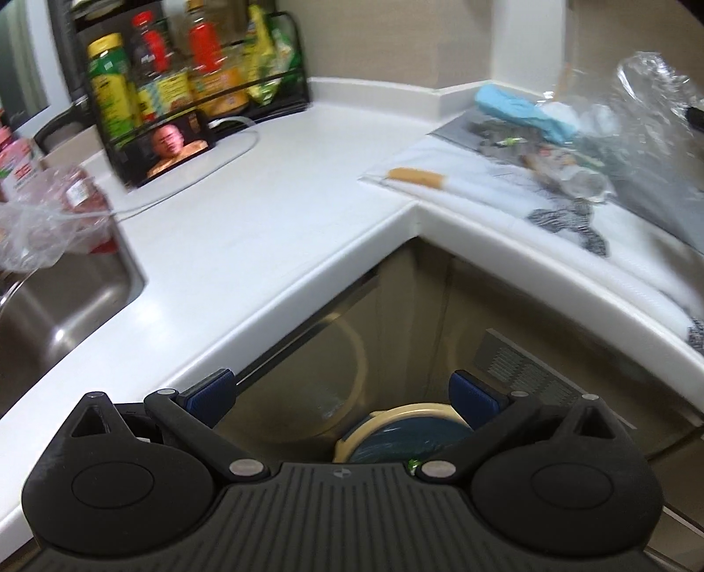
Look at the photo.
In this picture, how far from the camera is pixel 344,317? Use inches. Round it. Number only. 13
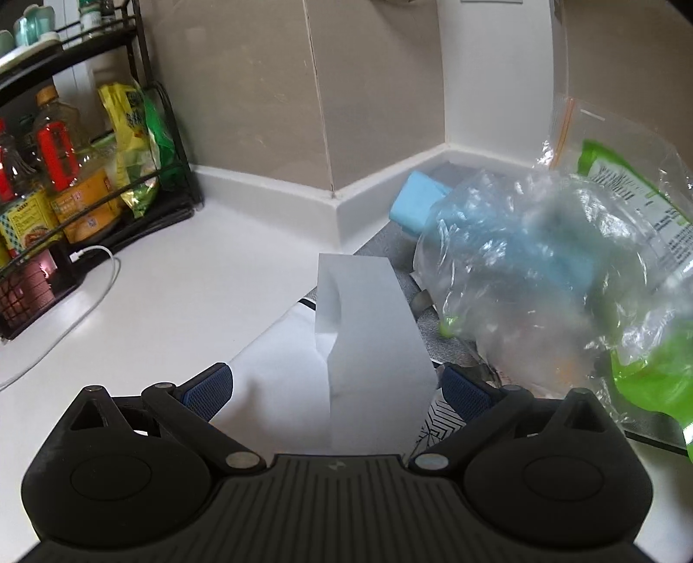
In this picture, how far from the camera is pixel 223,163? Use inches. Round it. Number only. 16
